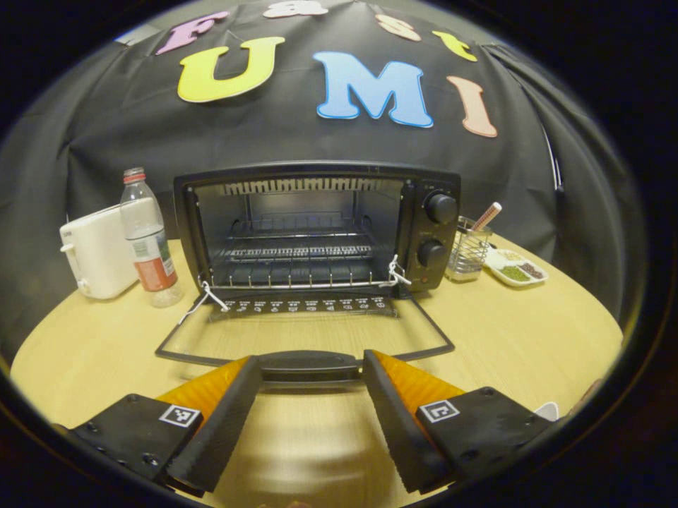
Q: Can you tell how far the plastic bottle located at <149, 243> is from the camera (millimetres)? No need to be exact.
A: 230 millimetres
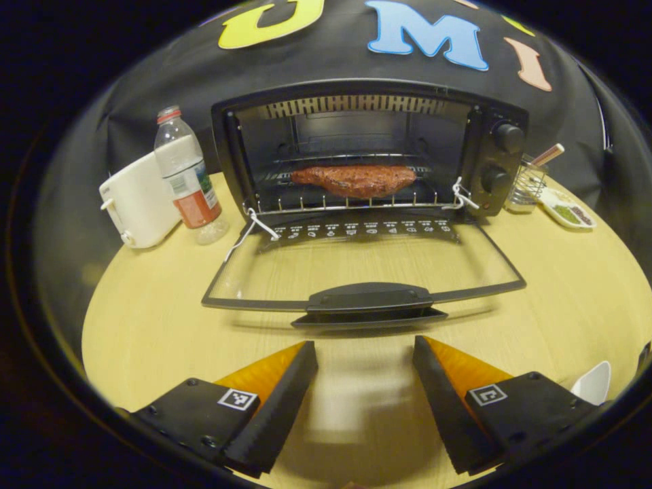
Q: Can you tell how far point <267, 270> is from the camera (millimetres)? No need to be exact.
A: 241 millimetres
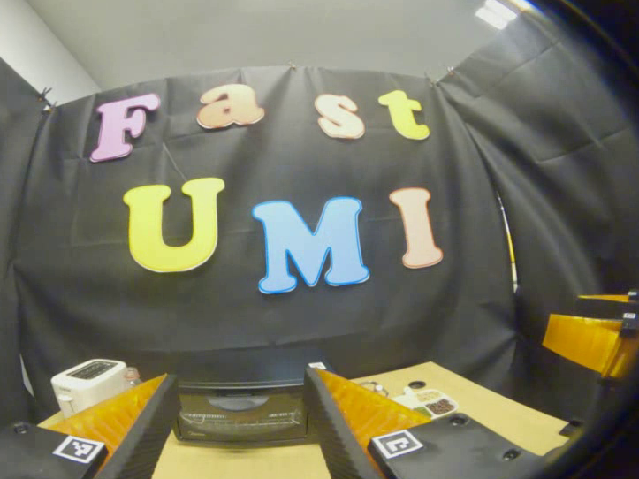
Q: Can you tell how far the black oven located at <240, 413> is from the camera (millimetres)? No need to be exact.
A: 453 millimetres
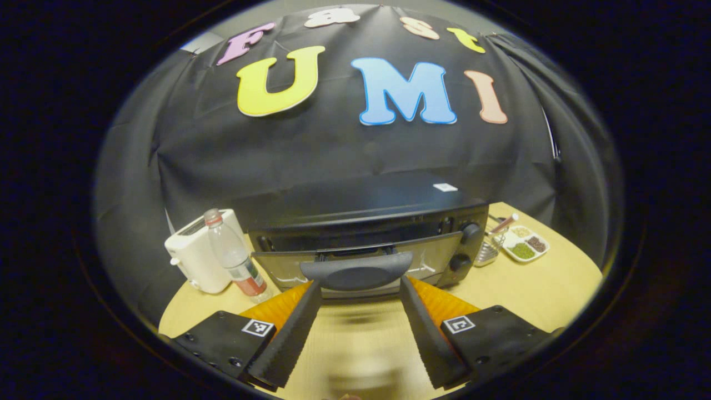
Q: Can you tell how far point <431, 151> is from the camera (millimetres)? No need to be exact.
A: 569 millimetres
